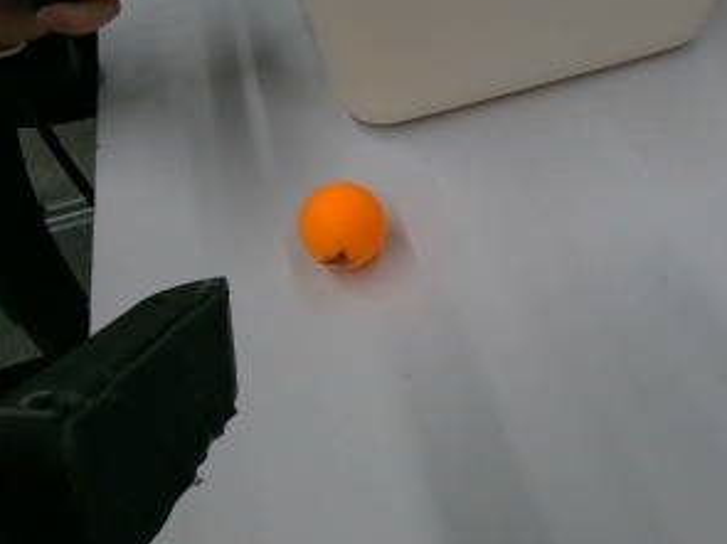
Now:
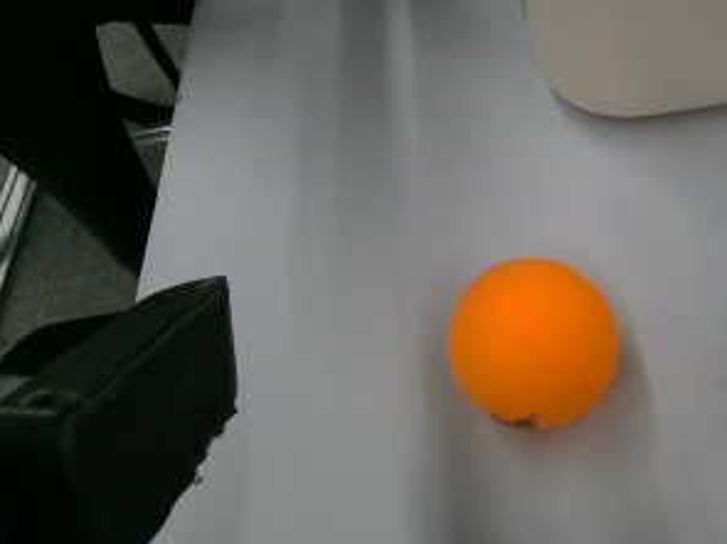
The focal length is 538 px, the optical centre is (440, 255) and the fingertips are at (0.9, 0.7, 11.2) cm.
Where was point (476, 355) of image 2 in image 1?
[310, 227]
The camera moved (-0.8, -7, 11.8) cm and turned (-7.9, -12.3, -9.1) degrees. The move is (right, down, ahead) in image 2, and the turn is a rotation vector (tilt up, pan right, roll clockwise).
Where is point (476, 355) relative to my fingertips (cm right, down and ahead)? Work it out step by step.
Same point in image 1: (310, 227)
Lens distortion: small
Corrected for the turn = (310, 227) rotated by (7.9, 12.3, 9.1) degrees = (438, 142)
Disparity in y = 142 - 355 = -213 px
Pixels from centre = 142 - 255 = -113 px
Depth = (focal length * move down - pixels from centre * move ahead) / disparity = (538 * (-7) - (-113) * 11.8) / (-213) = (-3766 - (-1333.4)) / (-213) = -2432.6 / (-213) = 11.4 cm
Right of the camera = (x - centre x) * depth / focal length = (476 - 440) * 11.4 / 538 = 0.8 cm
Down from the camera = (y - centre y) * depth / focal length = (355 - 255) * 11.4 / 538 = 2.1 cm
Offset = (right, down, depth) - fingertips = (0.8, 2.1, 11.4) - (0.9, 0.7, 11.2) = (-0.1, 1.4, 0.2) cm
Between the fingers? maybe
